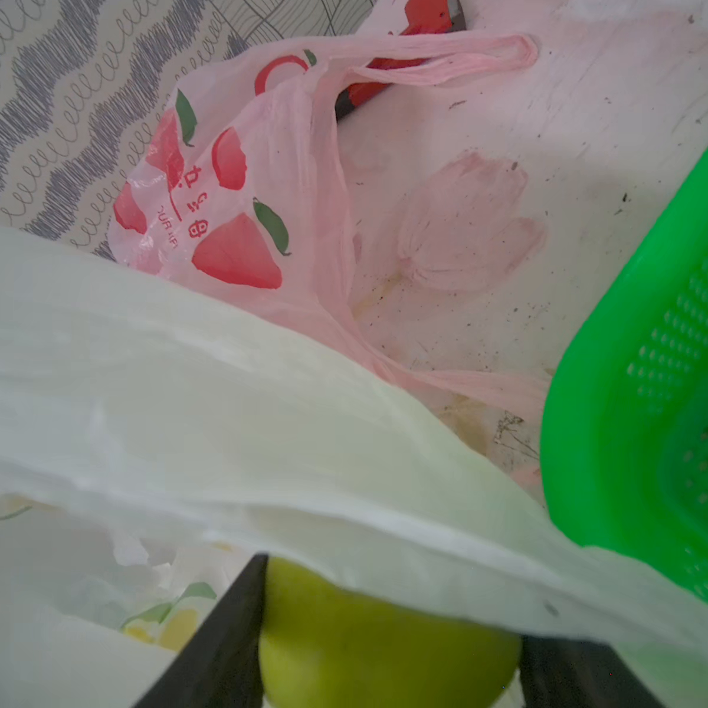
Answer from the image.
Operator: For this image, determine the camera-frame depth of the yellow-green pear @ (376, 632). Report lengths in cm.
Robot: 7.5
